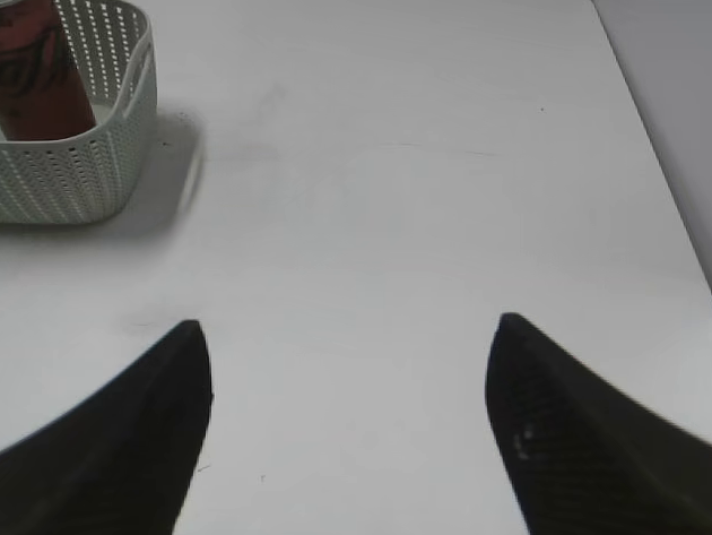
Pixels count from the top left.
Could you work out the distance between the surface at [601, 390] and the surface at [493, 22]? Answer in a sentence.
Between the surface at [601, 390] and the surface at [493, 22], the distance is 56.4 cm.
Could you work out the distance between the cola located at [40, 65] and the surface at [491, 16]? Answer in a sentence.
Between the cola located at [40, 65] and the surface at [491, 16], the distance is 44.3 cm.
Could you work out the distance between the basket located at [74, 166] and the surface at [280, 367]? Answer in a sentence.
Between the basket located at [74, 166] and the surface at [280, 367], the distance is 16.6 cm.
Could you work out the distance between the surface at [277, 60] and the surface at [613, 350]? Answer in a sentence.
Between the surface at [277, 60] and the surface at [613, 350], the distance is 37.7 cm.
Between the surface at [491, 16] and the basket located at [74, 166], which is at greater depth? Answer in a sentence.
Of the surface at [491, 16] and the basket located at [74, 166], the one with the larger depth is the surface at [491, 16].
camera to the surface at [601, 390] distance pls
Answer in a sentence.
The distance between the lens and the surface at [601, 390] is 9.0 cm.
